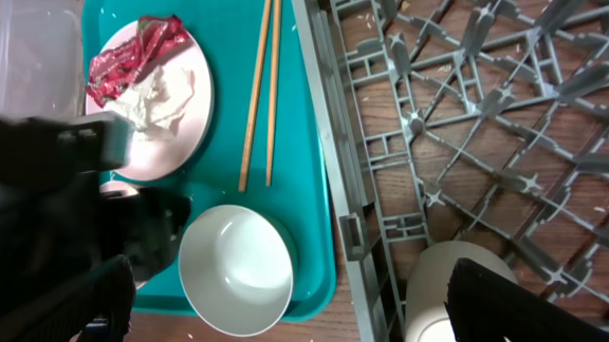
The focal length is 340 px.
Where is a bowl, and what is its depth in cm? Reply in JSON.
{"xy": [235, 266], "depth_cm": 35.5}
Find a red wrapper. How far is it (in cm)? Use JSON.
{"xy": [117, 65], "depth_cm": 38.6}
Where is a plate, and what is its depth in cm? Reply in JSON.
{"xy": [158, 156], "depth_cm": 39.8}
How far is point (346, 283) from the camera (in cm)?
32.0
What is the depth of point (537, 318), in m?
0.063
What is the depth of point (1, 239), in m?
0.155
